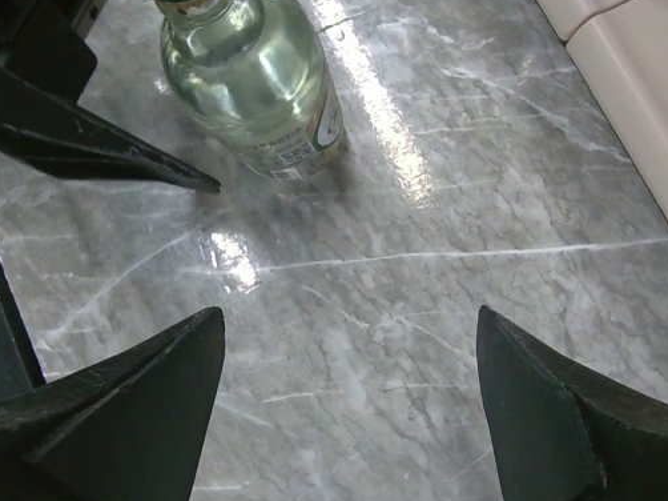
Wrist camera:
Input: How far away does the spot at pixel (x=73, y=383) sit from the point where this was shot?
[1] 18 centimetres [2] 9 centimetres
Output: 2
Input: depth of the spot at pixel (x=33, y=111)
[1] 40 centimetres [2] 19 centimetres
Output: 2
Input: the depth at the spot at pixel (x=41, y=361)?
[1] 106 centimetres [2] 72 centimetres [3] 33 centimetres [4] 49 centimetres
Output: 3
Input: Is the spot at pixel (x=201, y=64) set back farther from the camera than the spot at pixel (x=324, y=40)?
[1] Yes [2] No
Output: 2
Input: does the spot at pixel (x=346, y=297) exceed 50 centimetres in distance from the camera
[1] No [2] Yes
Output: 1
Input: For this image, determine the depth of the spot at pixel (x=270, y=340).
[1] 31 centimetres [2] 78 centimetres [3] 49 centimetres [4] 20 centimetres
Output: 1
